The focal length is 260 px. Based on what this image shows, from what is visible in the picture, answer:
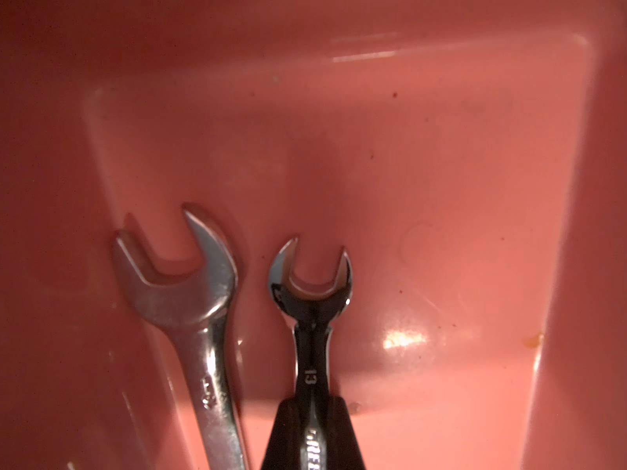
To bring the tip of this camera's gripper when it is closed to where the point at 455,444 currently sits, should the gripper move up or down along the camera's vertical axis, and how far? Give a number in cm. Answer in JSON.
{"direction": "down", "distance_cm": 2.1}

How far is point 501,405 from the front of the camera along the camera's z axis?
0.09 m

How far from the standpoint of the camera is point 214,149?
2.69 inches

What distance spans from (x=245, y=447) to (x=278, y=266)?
0.236 ft

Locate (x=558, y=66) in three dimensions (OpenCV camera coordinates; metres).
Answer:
(0.060, -0.038, 0.063)

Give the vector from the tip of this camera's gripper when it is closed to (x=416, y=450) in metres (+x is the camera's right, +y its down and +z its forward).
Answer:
(0.037, 0.024, 0.003)

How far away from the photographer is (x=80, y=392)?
0.238ft

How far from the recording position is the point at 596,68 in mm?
63

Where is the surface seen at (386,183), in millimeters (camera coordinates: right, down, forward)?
(19, -13, 70)

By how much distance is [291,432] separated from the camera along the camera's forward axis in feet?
0.23

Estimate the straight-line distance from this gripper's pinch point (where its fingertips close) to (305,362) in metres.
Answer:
0.02

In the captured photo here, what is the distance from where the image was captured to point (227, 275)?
7.6cm

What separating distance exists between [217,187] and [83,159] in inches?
1.39

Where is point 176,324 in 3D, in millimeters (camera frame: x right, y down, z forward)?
(-41, 25, 80)

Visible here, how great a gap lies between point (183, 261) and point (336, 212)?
1.81 inches

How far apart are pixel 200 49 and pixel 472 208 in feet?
0.26

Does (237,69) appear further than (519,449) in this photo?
No

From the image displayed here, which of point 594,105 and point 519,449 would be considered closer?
point 594,105

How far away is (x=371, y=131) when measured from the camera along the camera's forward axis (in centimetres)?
6.6

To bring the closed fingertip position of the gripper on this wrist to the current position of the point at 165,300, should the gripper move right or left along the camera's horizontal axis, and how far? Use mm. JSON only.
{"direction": "left", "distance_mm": 45}

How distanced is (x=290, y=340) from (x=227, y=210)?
0.140ft

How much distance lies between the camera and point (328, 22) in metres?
0.06

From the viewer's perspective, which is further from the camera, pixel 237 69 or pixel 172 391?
pixel 172 391

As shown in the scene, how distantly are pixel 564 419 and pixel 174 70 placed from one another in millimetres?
147

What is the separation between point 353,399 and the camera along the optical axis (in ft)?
0.30
